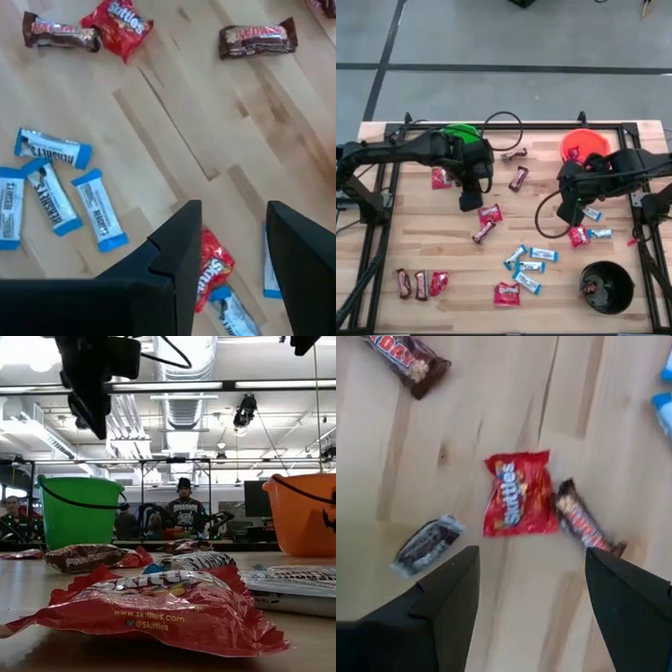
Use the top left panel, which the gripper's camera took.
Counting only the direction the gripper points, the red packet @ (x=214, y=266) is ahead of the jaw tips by 193 millimetres.
